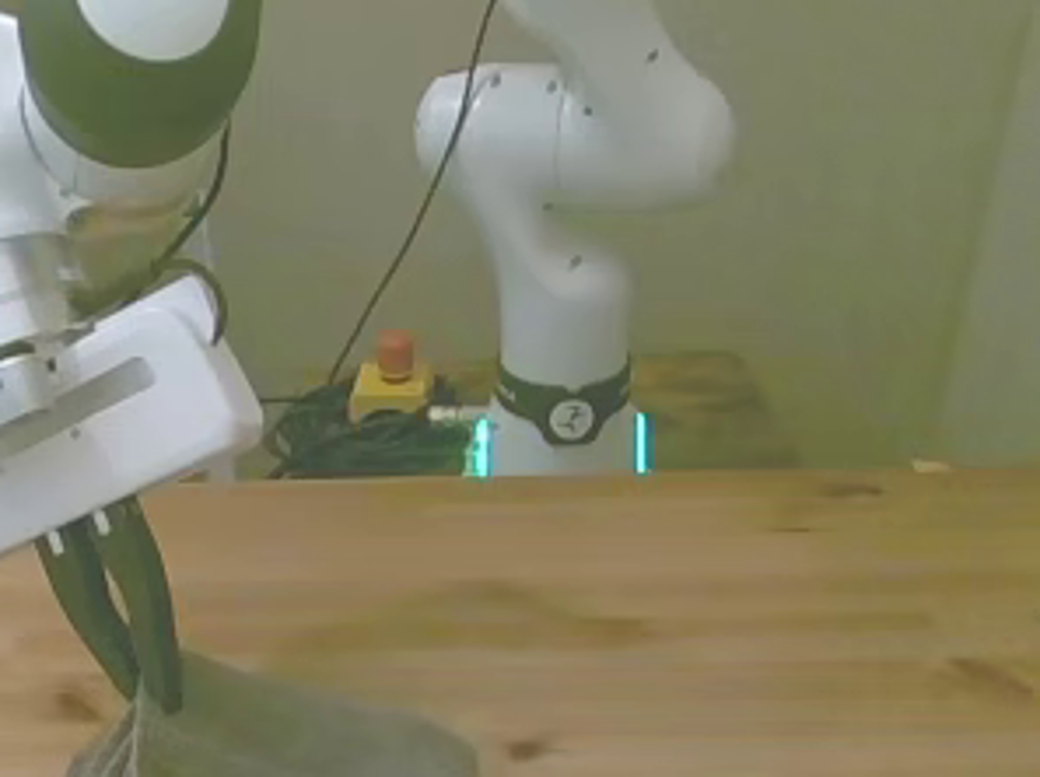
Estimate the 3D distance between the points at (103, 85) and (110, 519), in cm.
19.3
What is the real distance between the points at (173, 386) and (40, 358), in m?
0.068
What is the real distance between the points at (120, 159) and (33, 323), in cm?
8.4
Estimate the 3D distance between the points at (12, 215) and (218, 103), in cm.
11.4
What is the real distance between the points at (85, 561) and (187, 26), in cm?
24.5
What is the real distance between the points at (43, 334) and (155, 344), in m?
0.053
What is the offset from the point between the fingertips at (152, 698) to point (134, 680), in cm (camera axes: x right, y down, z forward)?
-0.8, -0.9, -0.5
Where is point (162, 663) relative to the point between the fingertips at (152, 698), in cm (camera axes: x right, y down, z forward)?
0.6, -1.7, -0.5
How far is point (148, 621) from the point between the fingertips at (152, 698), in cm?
3.9
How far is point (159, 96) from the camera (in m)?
0.564
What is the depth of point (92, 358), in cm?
62.6
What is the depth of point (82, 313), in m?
0.637
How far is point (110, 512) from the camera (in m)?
0.643
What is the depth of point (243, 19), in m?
0.580
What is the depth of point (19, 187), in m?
0.634
